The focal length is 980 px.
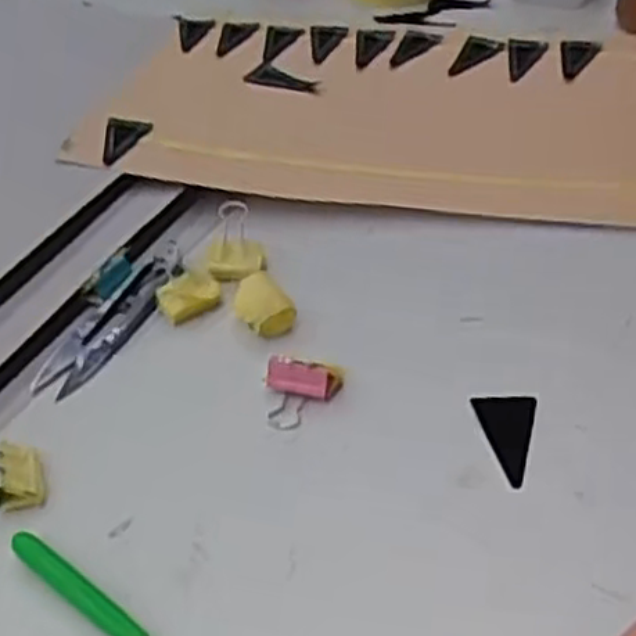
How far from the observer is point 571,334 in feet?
1.37

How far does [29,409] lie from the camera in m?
0.40

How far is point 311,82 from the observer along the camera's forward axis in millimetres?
601

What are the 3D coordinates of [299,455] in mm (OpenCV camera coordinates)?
(-7, 52, 367)

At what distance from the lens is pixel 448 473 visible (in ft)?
1.16

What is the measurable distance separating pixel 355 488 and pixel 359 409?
0.04 m

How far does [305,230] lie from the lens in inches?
19.36

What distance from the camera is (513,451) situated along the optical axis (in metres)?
0.36

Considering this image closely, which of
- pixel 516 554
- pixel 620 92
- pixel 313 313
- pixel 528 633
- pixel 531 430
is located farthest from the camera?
pixel 620 92

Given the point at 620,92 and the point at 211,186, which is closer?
the point at 211,186

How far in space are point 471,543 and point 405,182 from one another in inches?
9.20

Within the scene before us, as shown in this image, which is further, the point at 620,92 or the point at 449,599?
the point at 620,92

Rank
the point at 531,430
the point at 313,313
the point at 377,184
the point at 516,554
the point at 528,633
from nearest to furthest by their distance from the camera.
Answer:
the point at 528,633 < the point at 516,554 < the point at 531,430 < the point at 313,313 < the point at 377,184

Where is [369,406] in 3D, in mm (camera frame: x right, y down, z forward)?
(20, 35, 385)

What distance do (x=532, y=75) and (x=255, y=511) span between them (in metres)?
0.37

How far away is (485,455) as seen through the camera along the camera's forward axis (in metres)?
0.36

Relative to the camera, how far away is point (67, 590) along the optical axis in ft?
1.02

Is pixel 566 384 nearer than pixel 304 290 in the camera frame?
Yes

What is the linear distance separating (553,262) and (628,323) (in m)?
0.05

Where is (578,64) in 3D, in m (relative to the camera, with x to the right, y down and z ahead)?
(0.154, -0.148, 0.608)

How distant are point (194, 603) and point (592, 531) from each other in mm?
135

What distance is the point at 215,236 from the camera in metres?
0.47

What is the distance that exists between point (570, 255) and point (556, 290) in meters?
0.03
